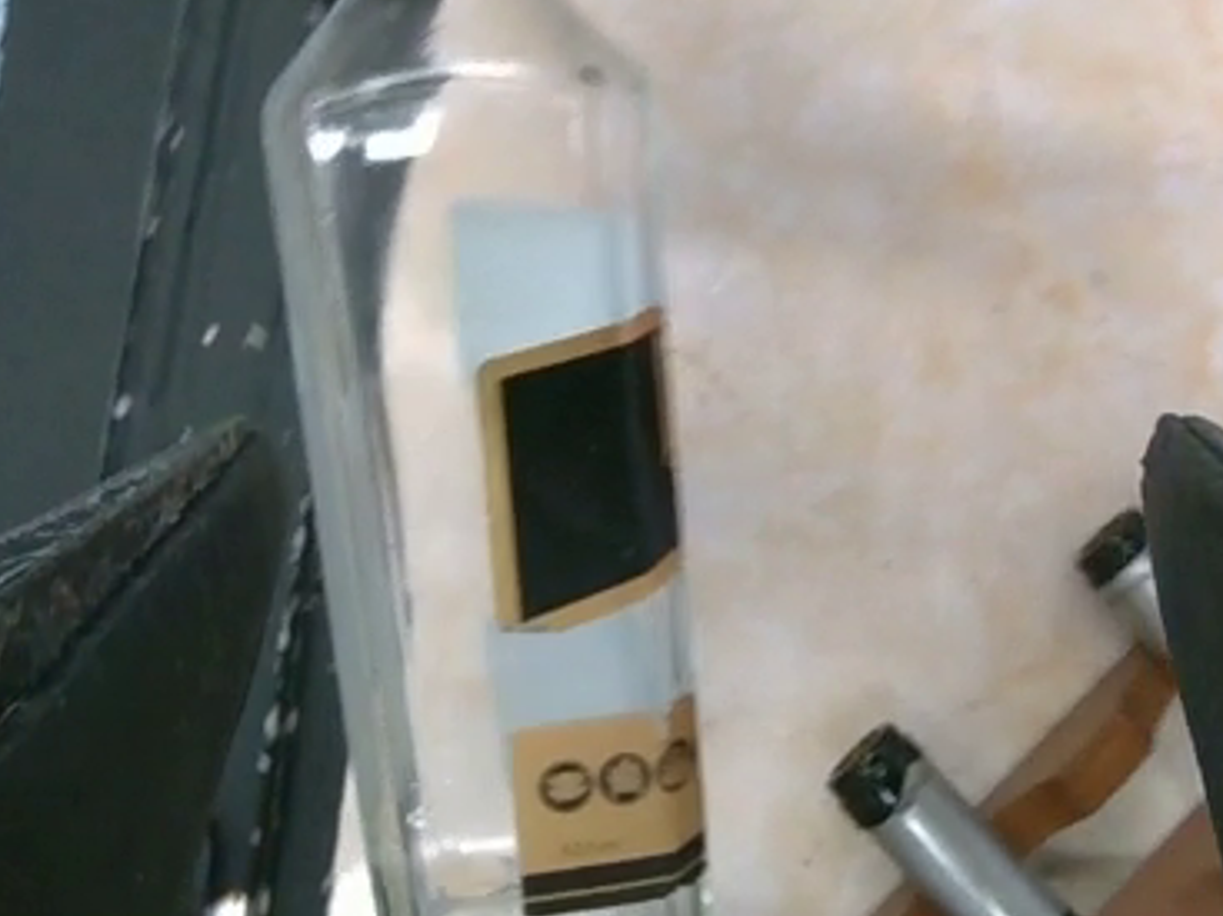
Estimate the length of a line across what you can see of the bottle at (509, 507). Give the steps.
Actual size ≈ 6.4 cm
Opposite edges: (317, 522), (676, 495)
Apparent size = √((676 − 317)² + (522 − 495)²) = 360 px
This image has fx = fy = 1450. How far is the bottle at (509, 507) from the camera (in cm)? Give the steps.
Depth = focal length × actual size ÷ apparent size = 1450 × 6.4 ÷ 360 = 25.8 cm
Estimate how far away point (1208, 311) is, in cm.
48.3
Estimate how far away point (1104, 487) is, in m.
0.467
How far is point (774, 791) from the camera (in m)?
0.438
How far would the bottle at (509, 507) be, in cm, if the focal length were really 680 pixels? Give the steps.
Depth = focal length × actual size ÷ apparent size = 680 × 6.4 ÷ 360 = 12.1 cm
